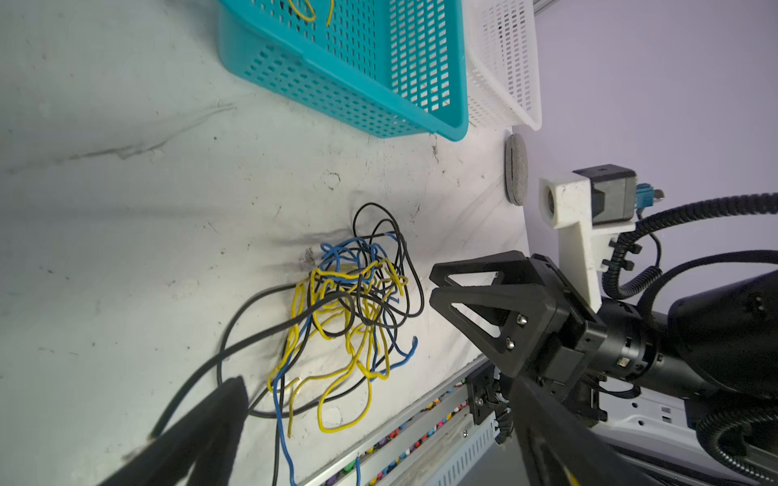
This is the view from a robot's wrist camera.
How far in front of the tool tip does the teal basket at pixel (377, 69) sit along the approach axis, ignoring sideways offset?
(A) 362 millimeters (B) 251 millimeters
(A)
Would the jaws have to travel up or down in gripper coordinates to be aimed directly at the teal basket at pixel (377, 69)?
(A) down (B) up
(B)
